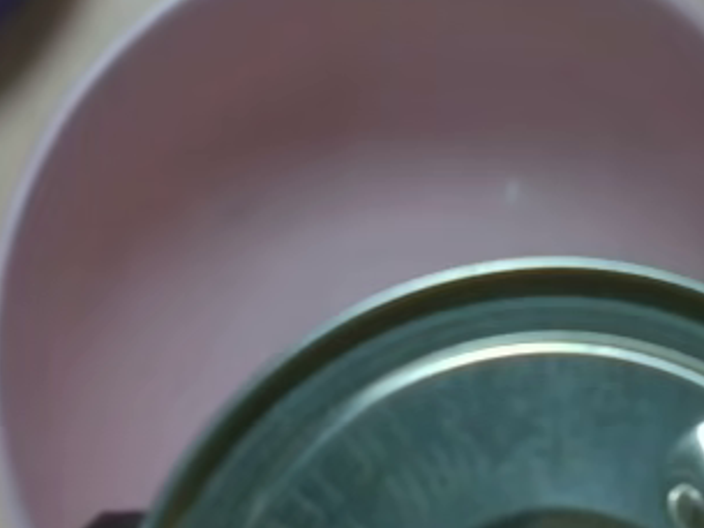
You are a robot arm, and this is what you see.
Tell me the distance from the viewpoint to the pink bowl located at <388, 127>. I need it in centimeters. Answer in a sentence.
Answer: It's about 29.7 cm away.
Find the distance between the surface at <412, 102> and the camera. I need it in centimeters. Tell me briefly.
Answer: Around 29.3 cm.
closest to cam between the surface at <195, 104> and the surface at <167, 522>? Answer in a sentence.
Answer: The surface at <167, 522> sits closer.
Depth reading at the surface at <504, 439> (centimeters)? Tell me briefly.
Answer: 9.6 cm.
